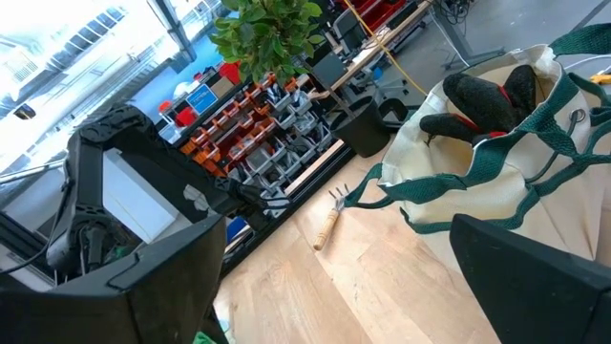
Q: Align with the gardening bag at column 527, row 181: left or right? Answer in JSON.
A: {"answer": "right"}
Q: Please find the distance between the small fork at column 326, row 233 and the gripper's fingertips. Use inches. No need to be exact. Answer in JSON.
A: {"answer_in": 18}
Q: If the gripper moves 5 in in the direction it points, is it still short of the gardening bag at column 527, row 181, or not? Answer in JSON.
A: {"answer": false}
